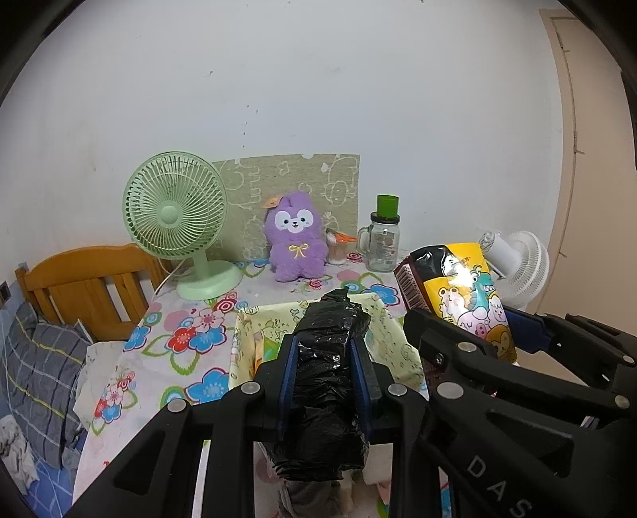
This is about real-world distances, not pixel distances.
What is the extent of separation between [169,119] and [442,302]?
2.320ft

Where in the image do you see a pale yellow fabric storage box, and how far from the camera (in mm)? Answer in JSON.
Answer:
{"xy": [394, 330], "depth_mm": 281}

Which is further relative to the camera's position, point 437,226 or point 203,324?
point 437,226

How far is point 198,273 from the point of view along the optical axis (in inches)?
21.10

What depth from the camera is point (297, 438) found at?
79 millimetres

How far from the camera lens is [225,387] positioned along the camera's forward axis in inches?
12.09

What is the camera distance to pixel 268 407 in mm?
70

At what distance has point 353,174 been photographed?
0.62 metres

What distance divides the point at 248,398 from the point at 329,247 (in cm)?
56.6

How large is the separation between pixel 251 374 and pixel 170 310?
1.047ft

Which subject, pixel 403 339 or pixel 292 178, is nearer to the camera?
pixel 403 339

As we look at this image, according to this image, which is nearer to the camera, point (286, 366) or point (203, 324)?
point (286, 366)

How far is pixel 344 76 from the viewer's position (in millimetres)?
474

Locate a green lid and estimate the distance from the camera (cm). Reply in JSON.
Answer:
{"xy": [388, 207], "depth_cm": 53.1}

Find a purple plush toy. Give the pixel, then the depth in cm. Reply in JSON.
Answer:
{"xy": [295, 239], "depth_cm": 55.0}

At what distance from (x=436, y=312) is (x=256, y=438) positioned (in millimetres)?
90

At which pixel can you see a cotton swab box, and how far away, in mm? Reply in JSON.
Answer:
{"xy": [338, 246], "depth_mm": 615}

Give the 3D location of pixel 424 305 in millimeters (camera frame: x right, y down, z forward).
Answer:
(49, 13, 108)

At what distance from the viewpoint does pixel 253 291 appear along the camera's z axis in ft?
1.76

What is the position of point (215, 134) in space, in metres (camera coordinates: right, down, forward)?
(-0.267, -0.364, 0.499)

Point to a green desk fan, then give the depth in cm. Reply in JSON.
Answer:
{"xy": [174, 214], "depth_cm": 36.4}

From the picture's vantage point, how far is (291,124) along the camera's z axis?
1.727 ft
